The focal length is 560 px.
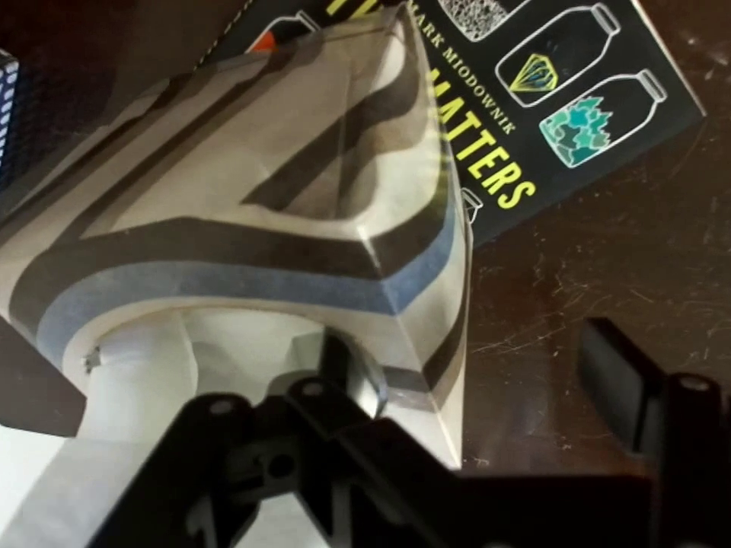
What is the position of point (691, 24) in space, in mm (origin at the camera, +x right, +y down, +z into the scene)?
(129, -99, 221)

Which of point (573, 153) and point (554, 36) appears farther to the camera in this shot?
point (573, 153)

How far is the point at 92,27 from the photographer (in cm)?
27.2

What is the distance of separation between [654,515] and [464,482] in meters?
0.027

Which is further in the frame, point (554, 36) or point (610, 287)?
point (610, 287)

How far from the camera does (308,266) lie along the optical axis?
0.133 m

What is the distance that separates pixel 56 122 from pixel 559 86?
26.6cm

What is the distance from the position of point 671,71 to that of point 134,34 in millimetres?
236

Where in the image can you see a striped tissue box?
(235,251)

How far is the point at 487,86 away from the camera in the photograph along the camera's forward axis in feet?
0.709

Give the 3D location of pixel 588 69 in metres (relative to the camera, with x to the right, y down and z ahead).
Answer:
(0.082, -0.075, 0.206)

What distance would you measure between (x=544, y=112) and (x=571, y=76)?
0.052ft

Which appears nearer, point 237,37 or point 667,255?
point 237,37

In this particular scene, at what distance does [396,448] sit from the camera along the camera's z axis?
0.304 ft

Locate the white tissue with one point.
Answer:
(139, 380)

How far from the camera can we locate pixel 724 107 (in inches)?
9.40

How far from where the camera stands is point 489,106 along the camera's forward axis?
0.723ft

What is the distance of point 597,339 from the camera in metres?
0.152

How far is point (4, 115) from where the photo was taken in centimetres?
29.9
